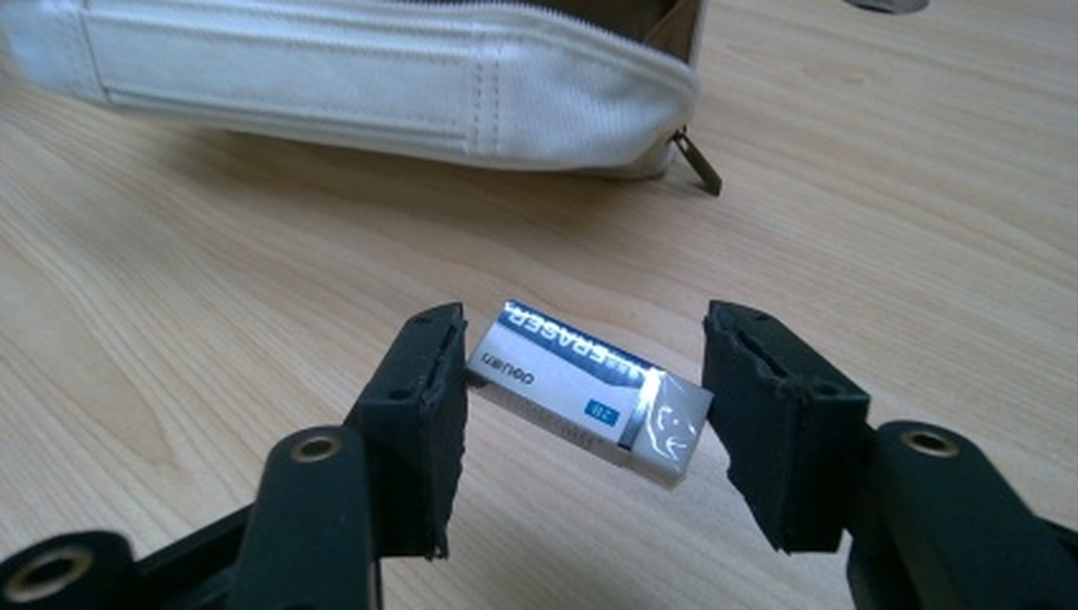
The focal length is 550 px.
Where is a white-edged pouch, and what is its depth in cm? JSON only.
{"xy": [532, 85], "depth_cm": 13.5}
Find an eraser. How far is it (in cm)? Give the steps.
Position in the image: (552, 374)
Opposite edges: (481, 341), (695, 443)
Apparent span = √((695 - 481)² + (443 - 341)²) = 237 px
Real span ≈ 3.6 cm
Distance = focal length × real span / apparent span = 550 × 3.6 / 237 = 8.4 cm
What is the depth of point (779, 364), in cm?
7.6
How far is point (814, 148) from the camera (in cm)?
23.2
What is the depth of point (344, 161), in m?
0.232
